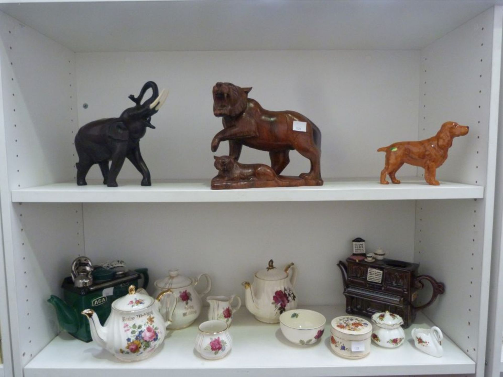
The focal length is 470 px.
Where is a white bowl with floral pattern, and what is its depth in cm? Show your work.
Pixel: (302, 326)
Opposite edges: (279, 323), (324, 328)
Apparent size = √((324 - 279)² + (328 - 323)²) = 45 px
Real size ≈ 10.4 cm
Distance from the camera = focal length · real size / apparent size = 470 · 10.4 / 45 = 108.6 cm
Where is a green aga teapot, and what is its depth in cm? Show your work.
Pixel: (93, 297)
Opposite edges: (58, 320), (146, 268)
Apparent size = √((146 - 58)² + (320 - 268)²) = 102 px
Real size ≈ 23.7 cm
Distance from the camera = focal length · real size / apparent size = 470 · 23.7 / 102 = 109.2 cm
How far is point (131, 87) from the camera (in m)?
1.211
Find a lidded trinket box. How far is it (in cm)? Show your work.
Pixel: (350, 337)
Opposite edges: (338, 316), (362, 357)
Apparent size = √((362 - 338)² + (357 - 316)²) = 48 px
Real size ≈ 10.0 cm
Distance from the camera = focal length · real size / apparent size = 470 · 10.0 / 48 = 97.9 cm
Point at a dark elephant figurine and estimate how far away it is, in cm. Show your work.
Pixel: (118, 139)
Opposite edges: (77, 183), (162, 90)
Apparent size = √((162 - 77)² + (183 - 90)²) = 126 px
Real size ≈ 28.1 cm
Distance from the camera = focal length · real size / apparent size = 470 · 28.1 / 126 = 104.8 cm
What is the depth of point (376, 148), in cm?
122.6
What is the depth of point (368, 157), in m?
1.223
